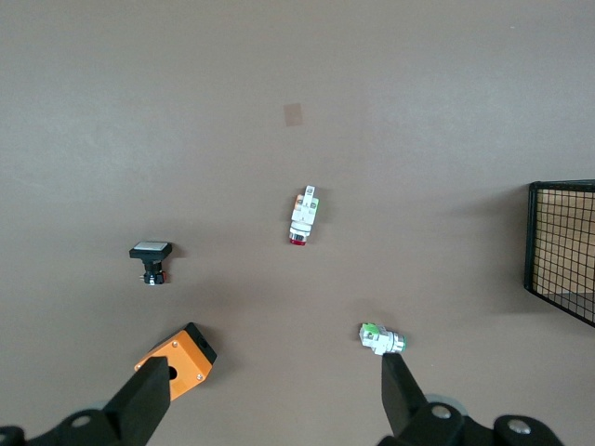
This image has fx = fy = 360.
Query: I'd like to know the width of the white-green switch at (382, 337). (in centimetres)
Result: Looks like 3.5cm.
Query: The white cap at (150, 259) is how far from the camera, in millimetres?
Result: About 502mm from the camera.
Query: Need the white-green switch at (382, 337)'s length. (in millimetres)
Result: About 68mm, I think.
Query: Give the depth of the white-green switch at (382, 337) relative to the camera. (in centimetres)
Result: Roughly 50.6cm from the viewpoint.
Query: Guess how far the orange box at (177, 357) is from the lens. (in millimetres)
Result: About 487mm.
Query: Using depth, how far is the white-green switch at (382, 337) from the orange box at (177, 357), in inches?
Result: Roughly 11.2in.
